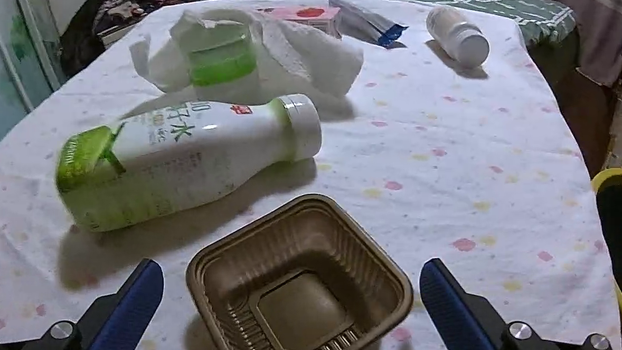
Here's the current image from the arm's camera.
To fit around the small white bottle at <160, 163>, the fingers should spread six centimetres.
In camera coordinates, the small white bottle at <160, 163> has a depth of fifteen centimetres.
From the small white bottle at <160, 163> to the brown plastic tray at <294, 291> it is nine centimetres.
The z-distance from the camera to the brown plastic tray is fourteen centimetres.
